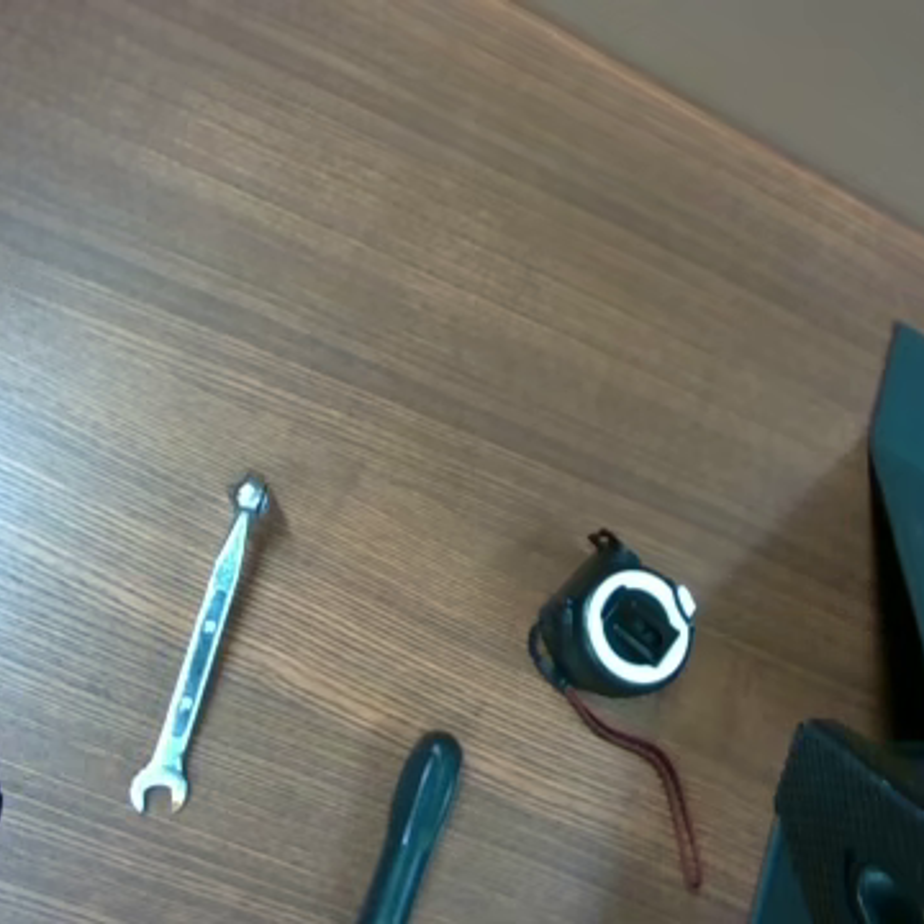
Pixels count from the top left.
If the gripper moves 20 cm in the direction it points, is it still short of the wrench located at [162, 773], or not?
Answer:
no
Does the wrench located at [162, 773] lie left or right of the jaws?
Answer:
left
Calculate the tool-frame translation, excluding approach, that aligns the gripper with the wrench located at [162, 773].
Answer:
left: 8.3 cm / down: 16.2 cm
